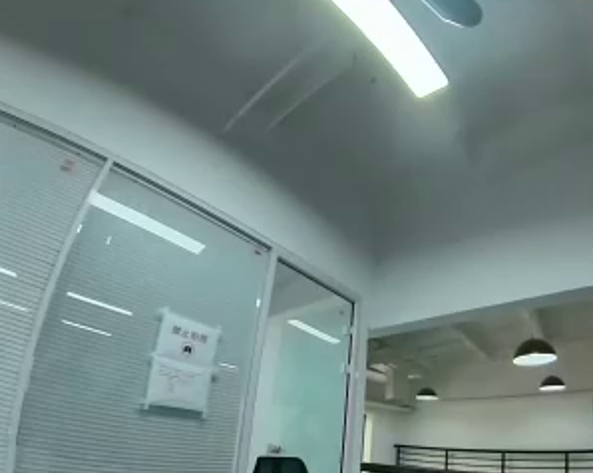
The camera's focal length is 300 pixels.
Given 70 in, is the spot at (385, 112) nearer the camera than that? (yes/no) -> No
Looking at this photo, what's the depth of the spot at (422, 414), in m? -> 5.796 m
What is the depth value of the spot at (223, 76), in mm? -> 2564 mm
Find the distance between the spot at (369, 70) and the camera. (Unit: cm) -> 256.7 cm
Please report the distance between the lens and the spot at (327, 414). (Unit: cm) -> 200.3 cm
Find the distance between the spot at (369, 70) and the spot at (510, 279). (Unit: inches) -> 80.6 in
